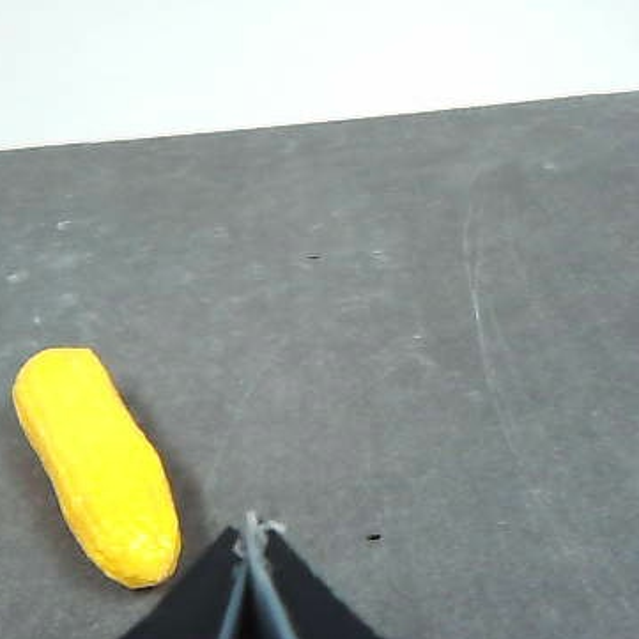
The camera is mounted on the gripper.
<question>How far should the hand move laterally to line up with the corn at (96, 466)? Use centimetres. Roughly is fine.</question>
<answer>6 cm to the left</answer>
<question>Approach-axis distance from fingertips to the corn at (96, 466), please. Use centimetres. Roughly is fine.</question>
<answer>approx. 14 cm</answer>
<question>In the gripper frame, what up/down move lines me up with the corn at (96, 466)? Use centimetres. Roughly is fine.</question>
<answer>6 cm down</answer>
